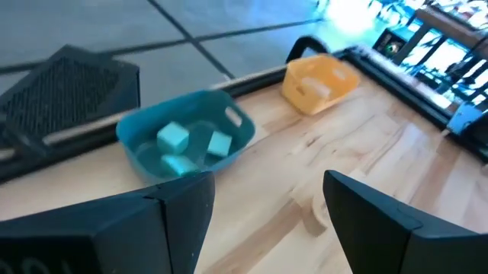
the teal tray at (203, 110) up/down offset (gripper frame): down by 1.2in
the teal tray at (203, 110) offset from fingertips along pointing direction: 10.4in
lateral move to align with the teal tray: left by 2.9in
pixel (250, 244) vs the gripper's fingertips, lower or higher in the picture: lower
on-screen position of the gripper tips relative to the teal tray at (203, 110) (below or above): below
